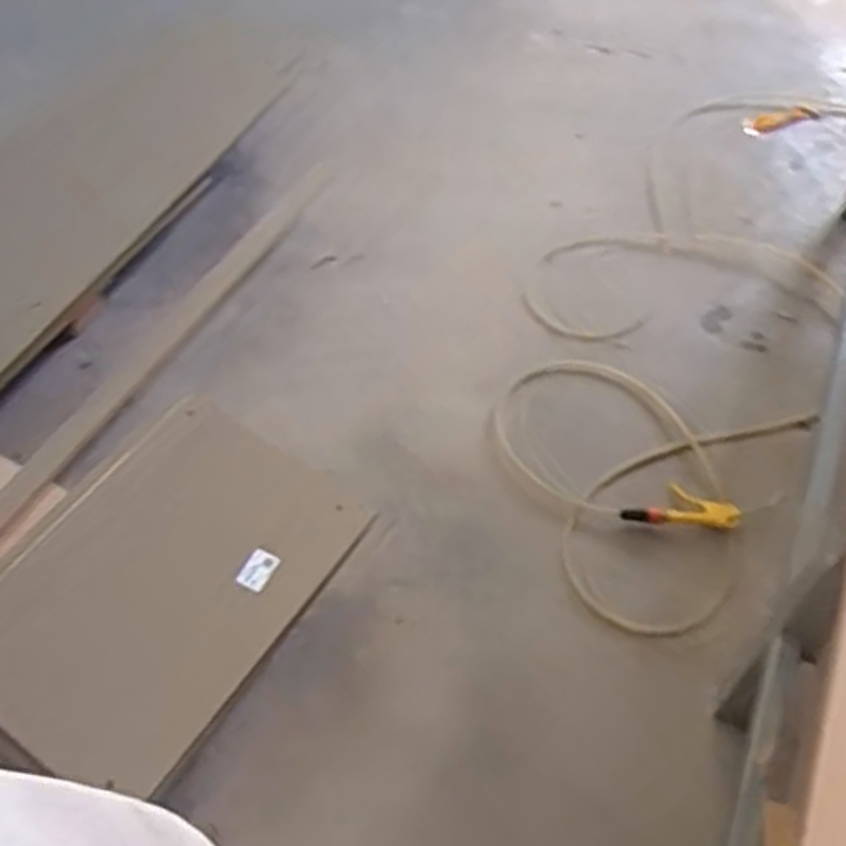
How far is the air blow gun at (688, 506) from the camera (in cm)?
171.2
